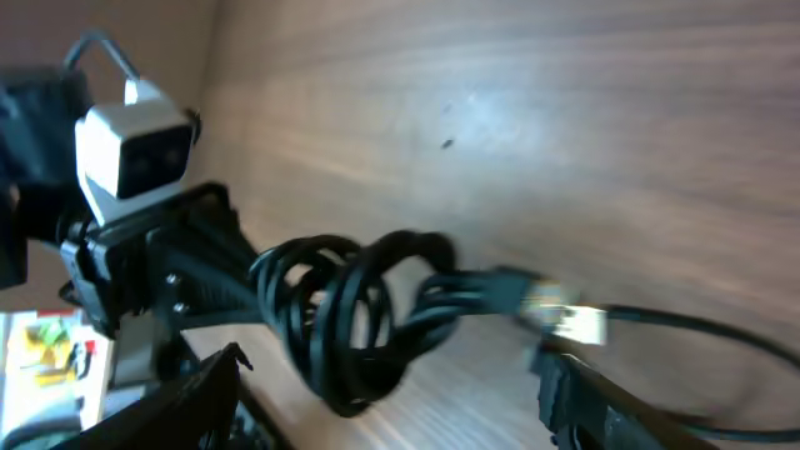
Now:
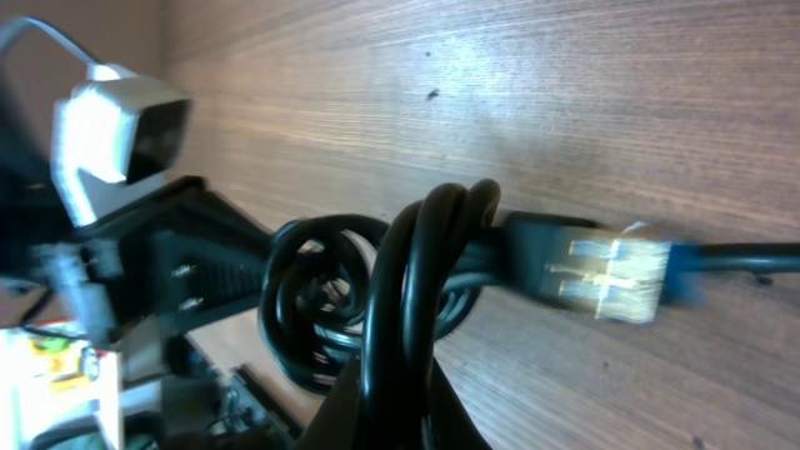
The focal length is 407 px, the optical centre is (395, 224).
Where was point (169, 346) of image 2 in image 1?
[160, 352]
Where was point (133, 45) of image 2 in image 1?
[179, 64]
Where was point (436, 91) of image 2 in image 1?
[451, 142]
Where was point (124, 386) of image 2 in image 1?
[109, 388]
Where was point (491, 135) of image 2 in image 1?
[494, 187]
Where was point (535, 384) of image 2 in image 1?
[513, 423]
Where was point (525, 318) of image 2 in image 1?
[510, 358]
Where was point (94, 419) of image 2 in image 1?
[75, 420]
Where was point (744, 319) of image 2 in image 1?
[705, 380]
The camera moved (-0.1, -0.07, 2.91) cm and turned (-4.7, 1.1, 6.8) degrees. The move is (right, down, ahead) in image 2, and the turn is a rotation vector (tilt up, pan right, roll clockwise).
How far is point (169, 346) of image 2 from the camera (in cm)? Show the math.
Same point in image 1: (160, 352)
Lens distortion: small
With the camera's turn undone = (160, 352) rotated by (4.7, -1.1, -6.8) degrees = (170, 344)
Parallax in y = 344 - 346 = -2 px, too small to triangulate
Depth ~ 215.6 cm
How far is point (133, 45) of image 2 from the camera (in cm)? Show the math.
Same point in image 1: (179, 64)
Lens distortion: small
With the camera's turn undone = (179, 64) rotated by (4.7, -1.1, -6.8) degrees = (141, 51)
Parallax in x = 141 - 133 = 8 px, too small to triangulate
Depth ~ 75.9 cm
